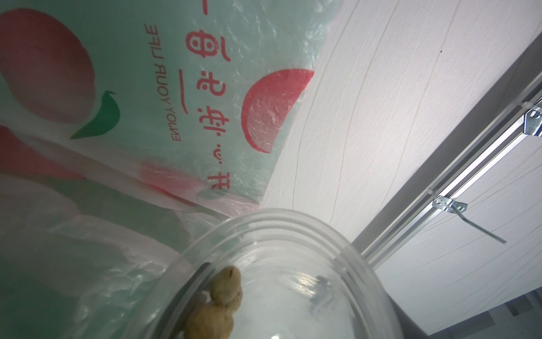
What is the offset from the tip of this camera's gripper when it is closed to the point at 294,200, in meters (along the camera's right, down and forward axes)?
(0.048, 0.042, 0.431)

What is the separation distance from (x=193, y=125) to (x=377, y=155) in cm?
39.5

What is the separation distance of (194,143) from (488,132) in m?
0.448

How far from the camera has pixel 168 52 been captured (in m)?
0.101

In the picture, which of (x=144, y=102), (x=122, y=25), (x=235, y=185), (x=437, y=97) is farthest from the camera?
(x=437, y=97)

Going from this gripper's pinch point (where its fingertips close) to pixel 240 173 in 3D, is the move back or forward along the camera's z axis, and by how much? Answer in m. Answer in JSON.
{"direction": "forward", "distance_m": 0.054}

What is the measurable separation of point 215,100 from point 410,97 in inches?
14.97

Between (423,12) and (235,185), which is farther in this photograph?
(423,12)

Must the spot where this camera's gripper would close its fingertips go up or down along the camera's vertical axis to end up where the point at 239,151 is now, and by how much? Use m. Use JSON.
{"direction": "up", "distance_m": 0.060}

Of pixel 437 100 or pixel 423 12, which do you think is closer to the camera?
pixel 423 12

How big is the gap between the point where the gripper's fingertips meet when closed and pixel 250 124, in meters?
0.083

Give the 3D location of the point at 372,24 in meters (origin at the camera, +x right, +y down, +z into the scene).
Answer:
(0.163, -0.226, 0.327)

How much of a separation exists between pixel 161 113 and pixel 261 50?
7.2cm

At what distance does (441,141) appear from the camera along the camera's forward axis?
370 millimetres

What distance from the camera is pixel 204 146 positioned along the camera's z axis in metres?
0.134

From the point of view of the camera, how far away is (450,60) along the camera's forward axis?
0.317 metres

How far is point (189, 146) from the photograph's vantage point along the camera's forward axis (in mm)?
133

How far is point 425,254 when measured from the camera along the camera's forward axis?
1.583 feet

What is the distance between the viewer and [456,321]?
21.78 inches

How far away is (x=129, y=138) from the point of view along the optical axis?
125 millimetres

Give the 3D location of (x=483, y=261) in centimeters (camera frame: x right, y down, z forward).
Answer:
(49.3, 21.7, 45.4)

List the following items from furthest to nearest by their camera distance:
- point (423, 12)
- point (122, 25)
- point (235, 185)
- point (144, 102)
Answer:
point (423, 12) > point (235, 185) > point (144, 102) > point (122, 25)

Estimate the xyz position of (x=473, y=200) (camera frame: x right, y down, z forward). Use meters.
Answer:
(0.412, 0.070, 0.398)

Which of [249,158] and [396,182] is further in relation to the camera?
[396,182]

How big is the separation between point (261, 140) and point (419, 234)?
51.3 centimetres

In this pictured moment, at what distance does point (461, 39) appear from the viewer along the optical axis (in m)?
0.303

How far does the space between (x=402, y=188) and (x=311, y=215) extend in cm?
22.7
